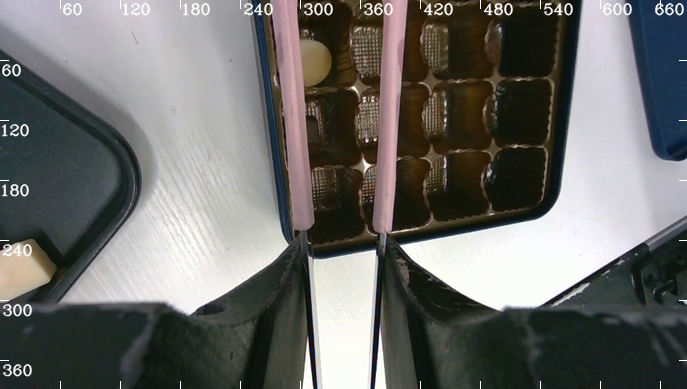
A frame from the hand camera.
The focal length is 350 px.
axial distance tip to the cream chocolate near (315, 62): 11.1 cm
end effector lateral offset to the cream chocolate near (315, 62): 1.7 cm to the left
